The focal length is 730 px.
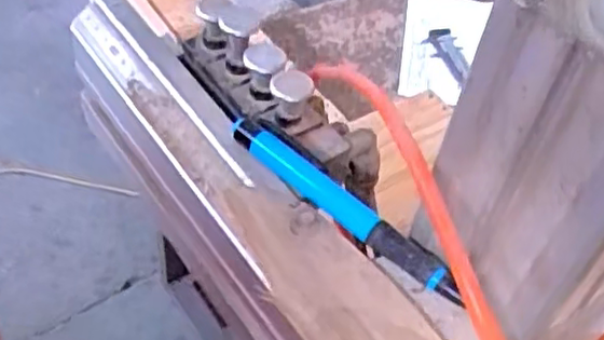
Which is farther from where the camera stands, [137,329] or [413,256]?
[137,329]

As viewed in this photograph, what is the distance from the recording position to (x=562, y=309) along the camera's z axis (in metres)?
0.266

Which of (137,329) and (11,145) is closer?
(137,329)

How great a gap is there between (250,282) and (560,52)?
0.153 metres

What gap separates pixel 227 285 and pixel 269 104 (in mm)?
86

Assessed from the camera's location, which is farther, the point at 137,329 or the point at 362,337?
the point at 137,329

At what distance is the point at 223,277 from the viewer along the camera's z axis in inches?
13.27

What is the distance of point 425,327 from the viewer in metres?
0.271

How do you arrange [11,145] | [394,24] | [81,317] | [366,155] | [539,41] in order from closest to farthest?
[539,41]
[366,155]
[394,24]
[81,317]
[11,145]

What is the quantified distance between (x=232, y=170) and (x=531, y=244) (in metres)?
0.130

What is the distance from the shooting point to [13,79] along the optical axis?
1.838m

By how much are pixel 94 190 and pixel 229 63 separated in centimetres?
141.7

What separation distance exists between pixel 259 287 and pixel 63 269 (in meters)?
1.371

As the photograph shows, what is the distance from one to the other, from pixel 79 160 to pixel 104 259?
1.041 feet

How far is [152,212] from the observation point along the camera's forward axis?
1.619 metres

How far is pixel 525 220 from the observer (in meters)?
0.243

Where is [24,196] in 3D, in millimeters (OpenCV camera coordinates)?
(-636, 62, 1651)

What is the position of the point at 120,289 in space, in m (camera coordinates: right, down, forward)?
(-0.384, 0.253, 1.528)

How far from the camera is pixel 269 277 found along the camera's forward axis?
28.4cm

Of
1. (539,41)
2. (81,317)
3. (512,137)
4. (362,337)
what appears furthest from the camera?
(81,317)

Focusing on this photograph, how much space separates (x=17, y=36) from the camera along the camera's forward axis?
1.825m

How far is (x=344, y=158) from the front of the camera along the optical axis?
13.27 inches

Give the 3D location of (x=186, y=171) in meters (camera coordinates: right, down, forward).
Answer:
(-0.052, 0.000, 0.323)
